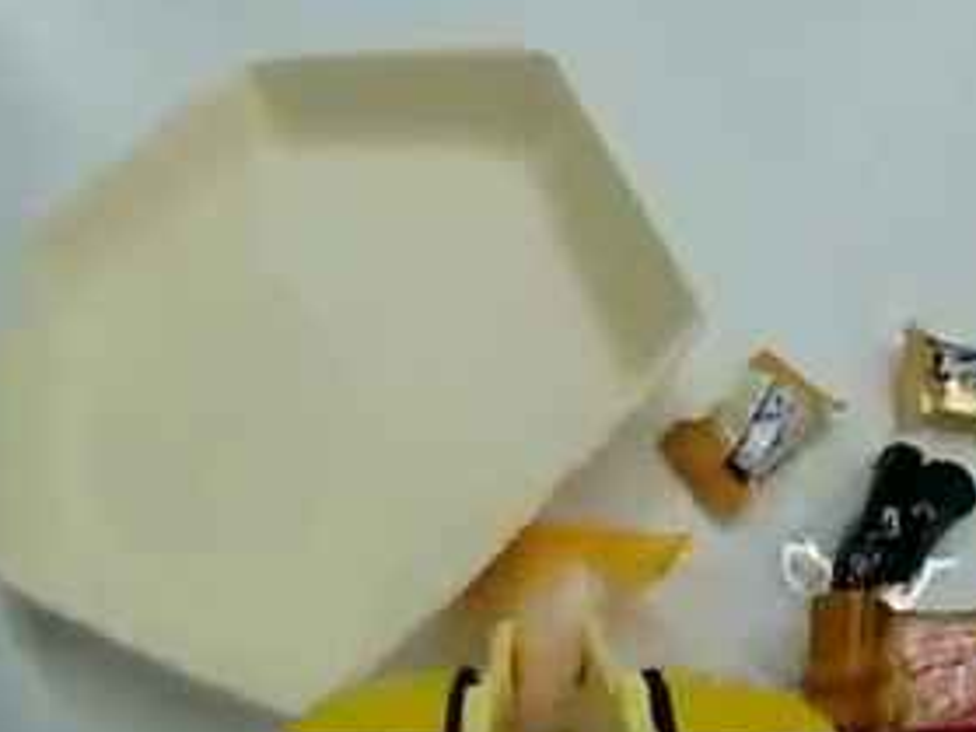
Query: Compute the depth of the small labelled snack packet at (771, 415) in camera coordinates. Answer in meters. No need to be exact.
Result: That's 0.17 meters.
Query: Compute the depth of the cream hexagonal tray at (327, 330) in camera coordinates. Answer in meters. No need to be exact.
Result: That's 0.20 meters.
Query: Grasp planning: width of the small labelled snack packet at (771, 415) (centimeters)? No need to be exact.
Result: That'd be about 2 centimeters.
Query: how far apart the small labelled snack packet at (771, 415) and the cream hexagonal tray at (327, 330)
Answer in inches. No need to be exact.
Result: Somewhere around 5 inches.
